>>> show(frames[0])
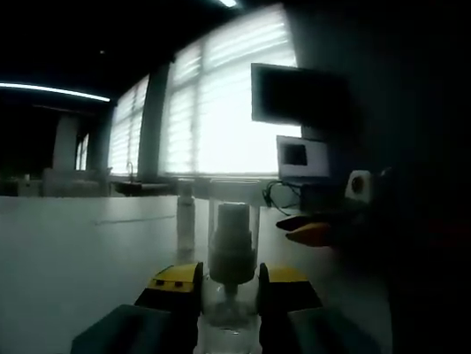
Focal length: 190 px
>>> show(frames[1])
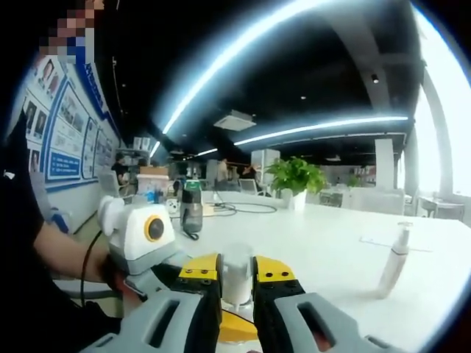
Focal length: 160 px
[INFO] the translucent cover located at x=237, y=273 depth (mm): 99
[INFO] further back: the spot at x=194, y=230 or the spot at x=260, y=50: spot at x=260, y=50
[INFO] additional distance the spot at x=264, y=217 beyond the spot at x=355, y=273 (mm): 519
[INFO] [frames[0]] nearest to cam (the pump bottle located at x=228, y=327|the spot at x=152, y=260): pump bottle located at x=228, y=327
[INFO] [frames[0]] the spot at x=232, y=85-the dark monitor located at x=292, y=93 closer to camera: dark monitor located at x=292, y=93
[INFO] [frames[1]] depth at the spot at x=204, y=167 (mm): 5865
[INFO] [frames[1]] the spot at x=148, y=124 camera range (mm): 4162
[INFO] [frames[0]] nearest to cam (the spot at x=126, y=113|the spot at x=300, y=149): spot at x=300, y=149
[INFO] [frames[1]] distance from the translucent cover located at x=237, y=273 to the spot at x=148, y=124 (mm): 5403
